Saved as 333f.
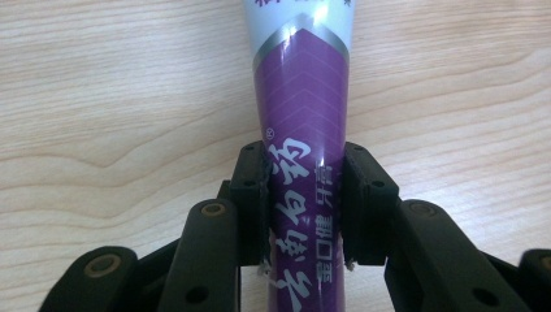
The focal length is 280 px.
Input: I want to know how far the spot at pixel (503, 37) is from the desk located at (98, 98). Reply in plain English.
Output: Looks like 0.206 meters.
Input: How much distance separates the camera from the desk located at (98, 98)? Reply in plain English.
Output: Roughly 0.136 meters.
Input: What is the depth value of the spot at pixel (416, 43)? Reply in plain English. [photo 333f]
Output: I'd estimate 0.142 meters.
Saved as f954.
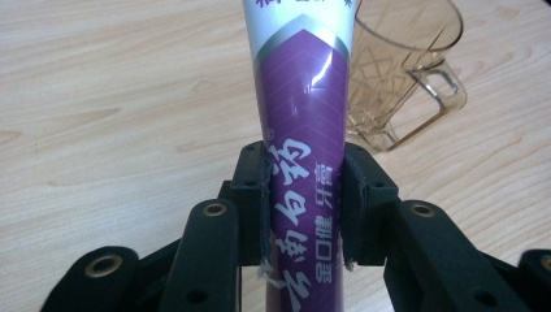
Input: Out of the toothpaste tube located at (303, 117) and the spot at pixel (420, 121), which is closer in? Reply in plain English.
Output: That's the toothpaste tube located at (303, 117).
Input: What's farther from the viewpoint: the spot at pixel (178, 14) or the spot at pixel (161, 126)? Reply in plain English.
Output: I think the spot at pixel (178, 14).
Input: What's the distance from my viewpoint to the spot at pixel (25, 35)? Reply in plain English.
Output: That's 0.258 meters.
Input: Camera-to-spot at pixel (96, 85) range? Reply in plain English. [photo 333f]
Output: I'd say 0.136 meters.
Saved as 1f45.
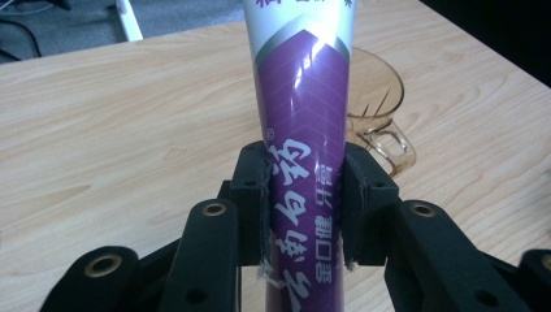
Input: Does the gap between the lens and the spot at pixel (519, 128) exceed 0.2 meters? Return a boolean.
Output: true
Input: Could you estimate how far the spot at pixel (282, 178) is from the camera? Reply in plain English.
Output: 0.088 meters, roughly.
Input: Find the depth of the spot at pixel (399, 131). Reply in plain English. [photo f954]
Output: Roughly 0.258 meters from the viewpoint.
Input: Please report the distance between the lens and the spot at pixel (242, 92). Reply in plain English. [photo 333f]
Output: I'd estimate 0.139 meters.
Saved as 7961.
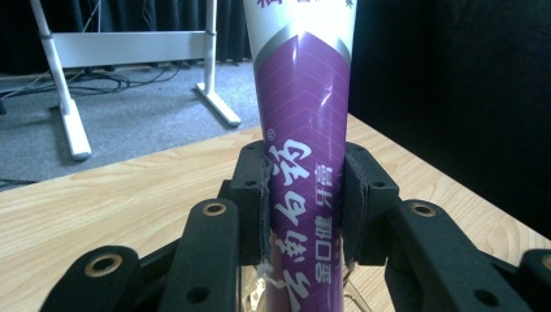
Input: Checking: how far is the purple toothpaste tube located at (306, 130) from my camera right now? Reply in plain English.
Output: About 0.085 meters.
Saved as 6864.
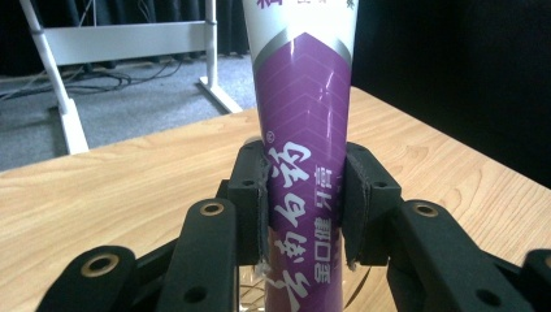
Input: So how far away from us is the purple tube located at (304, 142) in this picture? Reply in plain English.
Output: It's 0.085 meters away.
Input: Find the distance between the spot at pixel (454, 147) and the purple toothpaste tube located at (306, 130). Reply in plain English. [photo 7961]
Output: Estimated: 1.241 meters.
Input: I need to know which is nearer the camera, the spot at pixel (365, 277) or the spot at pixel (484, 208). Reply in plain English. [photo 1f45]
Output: The spot at pixel (365, 277), I think.
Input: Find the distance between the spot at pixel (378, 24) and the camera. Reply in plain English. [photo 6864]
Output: Approximately 1.217 meters.
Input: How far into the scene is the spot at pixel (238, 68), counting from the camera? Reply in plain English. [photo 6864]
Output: That's 2.018 meters.
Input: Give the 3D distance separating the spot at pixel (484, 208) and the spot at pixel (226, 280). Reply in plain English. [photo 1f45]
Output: Best guess: 0.294 meters.
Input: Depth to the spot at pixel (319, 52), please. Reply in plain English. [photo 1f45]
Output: 0.082 meters.
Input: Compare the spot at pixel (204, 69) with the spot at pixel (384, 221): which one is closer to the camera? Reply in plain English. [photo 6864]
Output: Should be the spot at pixel (384, 221).
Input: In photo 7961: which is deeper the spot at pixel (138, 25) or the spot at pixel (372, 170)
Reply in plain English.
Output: The spot at pixel (138, 25) is the farther one.
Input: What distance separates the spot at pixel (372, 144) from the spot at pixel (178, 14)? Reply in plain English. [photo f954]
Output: That's roughly 0.238 meters.
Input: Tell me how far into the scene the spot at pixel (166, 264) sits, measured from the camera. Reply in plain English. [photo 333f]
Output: I'd say 0.069 meters.
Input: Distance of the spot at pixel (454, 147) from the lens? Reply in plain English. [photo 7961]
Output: Looks like 1.107 meters.
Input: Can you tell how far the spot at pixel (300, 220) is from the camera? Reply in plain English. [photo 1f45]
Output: Somewhere near 0.088 meters.
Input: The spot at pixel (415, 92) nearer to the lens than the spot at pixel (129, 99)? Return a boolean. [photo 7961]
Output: true
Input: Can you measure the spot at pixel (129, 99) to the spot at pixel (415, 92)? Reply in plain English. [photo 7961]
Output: I'd say 1.496 meters.
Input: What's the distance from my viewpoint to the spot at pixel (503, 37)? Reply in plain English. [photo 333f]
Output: Roughly 0.143 meters.
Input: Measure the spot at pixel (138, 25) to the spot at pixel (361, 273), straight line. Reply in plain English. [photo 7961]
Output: I get 1.879 meters.
